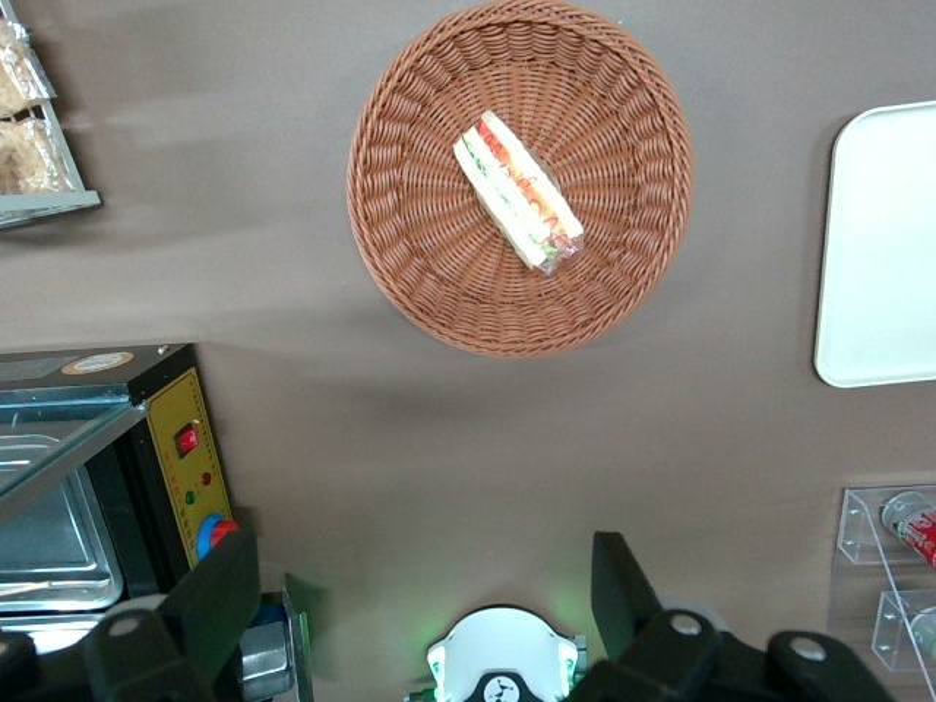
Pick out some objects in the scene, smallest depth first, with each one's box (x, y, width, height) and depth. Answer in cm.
wrapped sandwich: [453, 111, 131, 164], 43.2 cm
gray metal rack: [0, 0, 101, 228], 47.2 cm
brown wicker basket: [348, 0, 344, 357], 49.2 cm
black and yellow oven: [0, 345, 234, 306], 49.4 cm
metal baking tray: [0, 467, 123, 147], 54.6 cm
white tray: [815, 102, 121, 286], 55.8 cm
clear acrylic rack: [828, 486, 108, 215], 67.2 cm

